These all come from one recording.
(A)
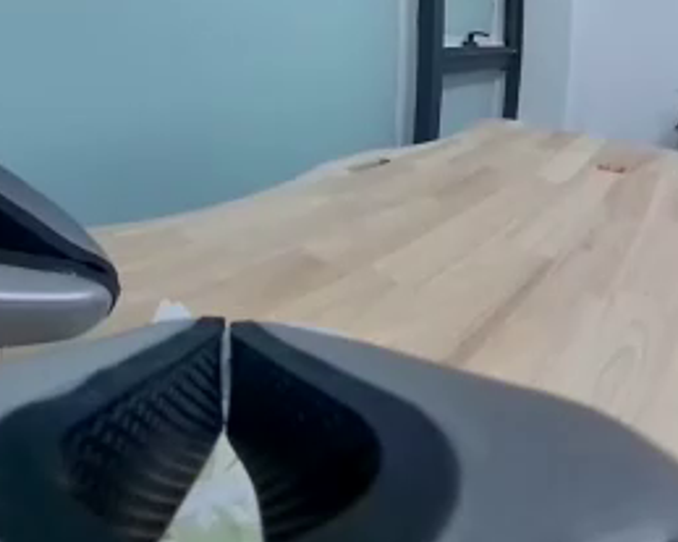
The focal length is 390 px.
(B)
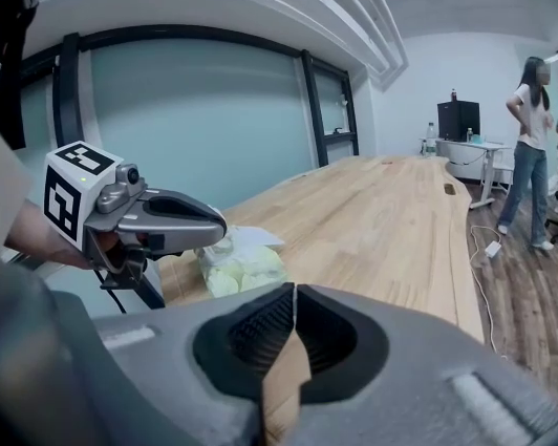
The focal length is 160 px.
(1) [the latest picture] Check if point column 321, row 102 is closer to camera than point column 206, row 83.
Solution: No
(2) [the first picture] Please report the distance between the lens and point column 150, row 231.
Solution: Roughly 50.6 centimetres from the viewpoint.
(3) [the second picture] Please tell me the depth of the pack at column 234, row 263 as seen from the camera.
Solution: Maybe 20.7 centimetres.
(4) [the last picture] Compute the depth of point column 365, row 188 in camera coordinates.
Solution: Depth: 50.1 centimetres.
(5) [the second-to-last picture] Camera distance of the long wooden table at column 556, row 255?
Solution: 51.7 centimetres, roughly.
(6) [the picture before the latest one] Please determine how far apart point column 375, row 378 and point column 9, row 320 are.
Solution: I'd say 11.2 centimetres.
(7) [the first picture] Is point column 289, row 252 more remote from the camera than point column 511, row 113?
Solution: No
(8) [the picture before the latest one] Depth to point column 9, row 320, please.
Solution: Depth: 10.5 centimetres.
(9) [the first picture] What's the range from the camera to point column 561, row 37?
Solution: Depth: 175.9 centimetres.
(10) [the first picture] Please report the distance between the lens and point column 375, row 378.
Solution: Maybe 8.2 centimetres.
